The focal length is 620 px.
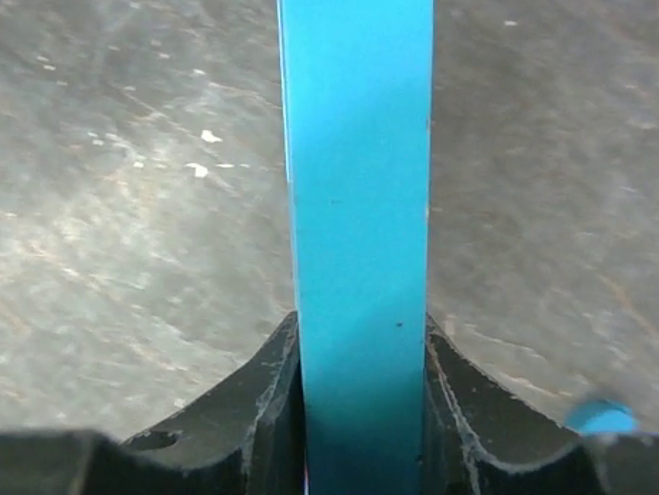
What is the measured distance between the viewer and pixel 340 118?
0.311 ft

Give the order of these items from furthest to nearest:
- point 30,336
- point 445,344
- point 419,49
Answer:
1. point 30,336
2. point 445,344
3. point 419,49

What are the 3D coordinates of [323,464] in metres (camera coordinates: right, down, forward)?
(-0.001, 0.038, 0.110)

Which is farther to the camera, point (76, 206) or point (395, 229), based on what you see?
point (76, 206)

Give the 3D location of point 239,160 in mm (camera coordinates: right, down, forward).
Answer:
(-62, -60, 435)

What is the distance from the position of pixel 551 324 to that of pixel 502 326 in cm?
3.6

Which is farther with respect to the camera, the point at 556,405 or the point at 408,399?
the point at 556,405

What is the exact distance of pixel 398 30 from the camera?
9.1 centimetres

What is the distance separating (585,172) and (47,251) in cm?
38.3

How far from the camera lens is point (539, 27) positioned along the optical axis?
1.470ft

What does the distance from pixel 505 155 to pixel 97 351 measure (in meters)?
0.316

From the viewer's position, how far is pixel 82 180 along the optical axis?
430 millimetres

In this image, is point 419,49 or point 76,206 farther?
point 76,206

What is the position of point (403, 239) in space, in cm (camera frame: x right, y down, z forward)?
(1.2, -0.1, 9.9)

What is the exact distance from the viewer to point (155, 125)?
1.423ft

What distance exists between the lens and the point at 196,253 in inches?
16.96

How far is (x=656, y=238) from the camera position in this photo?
0.445 meters

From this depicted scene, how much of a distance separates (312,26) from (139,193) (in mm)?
363

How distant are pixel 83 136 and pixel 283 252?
6.20 inches

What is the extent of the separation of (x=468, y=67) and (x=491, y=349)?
20.4 centimetres

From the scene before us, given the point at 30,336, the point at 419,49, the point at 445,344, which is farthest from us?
the point at 30,336

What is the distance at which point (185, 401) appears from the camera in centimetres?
42.7

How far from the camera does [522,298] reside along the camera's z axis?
438mm
